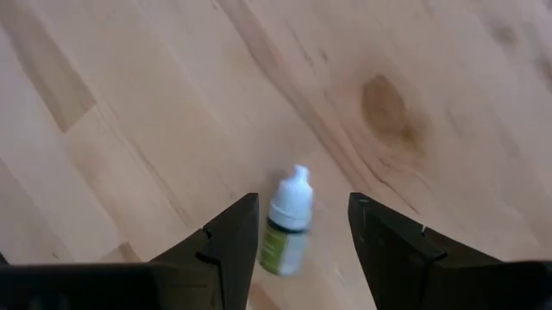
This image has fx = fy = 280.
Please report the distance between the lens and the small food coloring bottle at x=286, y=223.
~12.6 cm.

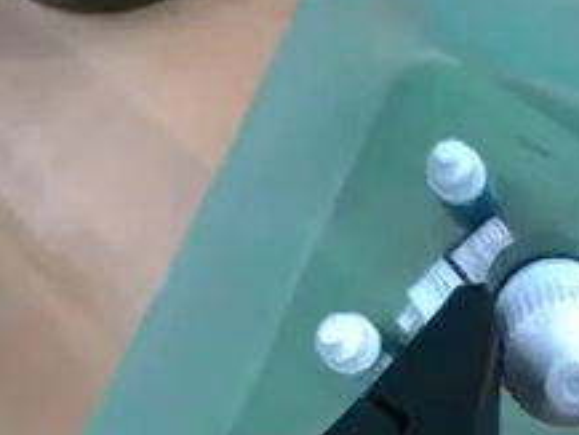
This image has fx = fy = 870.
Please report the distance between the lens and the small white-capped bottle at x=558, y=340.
~9.1 cm.

